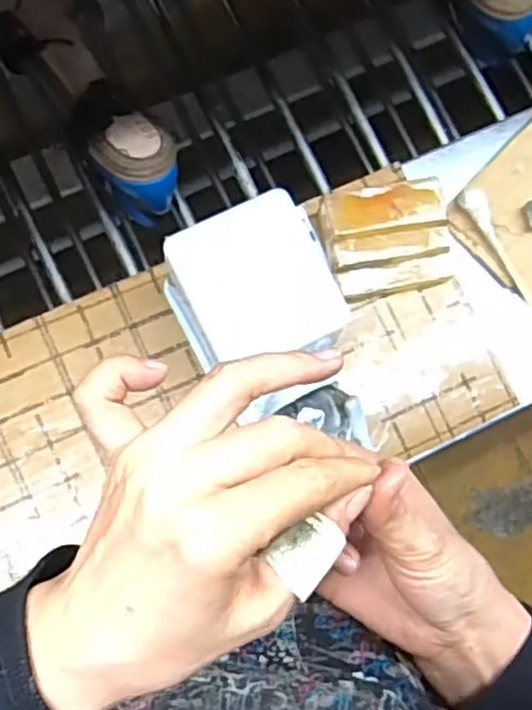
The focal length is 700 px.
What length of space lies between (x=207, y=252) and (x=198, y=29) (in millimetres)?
671

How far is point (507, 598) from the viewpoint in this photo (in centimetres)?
30.2

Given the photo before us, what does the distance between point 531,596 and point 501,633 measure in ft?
3.93

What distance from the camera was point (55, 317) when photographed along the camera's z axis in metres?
0.58

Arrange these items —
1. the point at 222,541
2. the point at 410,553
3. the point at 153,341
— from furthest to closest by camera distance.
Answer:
1. the point at 153,341
2. the point at 410,553
3. the point at 222,541

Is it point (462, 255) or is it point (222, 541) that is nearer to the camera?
point (222, 541)

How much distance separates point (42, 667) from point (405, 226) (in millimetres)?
454

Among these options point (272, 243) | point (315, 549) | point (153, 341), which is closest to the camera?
point (315, 549)

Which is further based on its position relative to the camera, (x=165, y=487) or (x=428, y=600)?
(x=428, y=600)

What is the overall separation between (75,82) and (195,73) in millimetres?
494

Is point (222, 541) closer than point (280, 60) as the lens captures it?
Yes

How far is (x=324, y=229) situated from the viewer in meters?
0.59

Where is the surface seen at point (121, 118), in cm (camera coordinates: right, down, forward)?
(-12.1, -19.5, 61.0)

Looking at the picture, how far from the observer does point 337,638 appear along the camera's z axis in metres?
0.32

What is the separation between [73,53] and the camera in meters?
0.62

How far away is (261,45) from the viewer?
42.47 inches

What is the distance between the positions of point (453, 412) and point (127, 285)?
0.29 m

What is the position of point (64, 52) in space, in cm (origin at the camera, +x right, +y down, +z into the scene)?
(-16.9, -25.1, 61.8)

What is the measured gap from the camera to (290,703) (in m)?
0.23

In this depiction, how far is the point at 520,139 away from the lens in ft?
2.12

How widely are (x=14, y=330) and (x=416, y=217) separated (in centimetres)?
34.0

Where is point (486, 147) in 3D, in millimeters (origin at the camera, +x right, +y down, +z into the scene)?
(196, -183, 648)

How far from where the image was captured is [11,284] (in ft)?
4.01
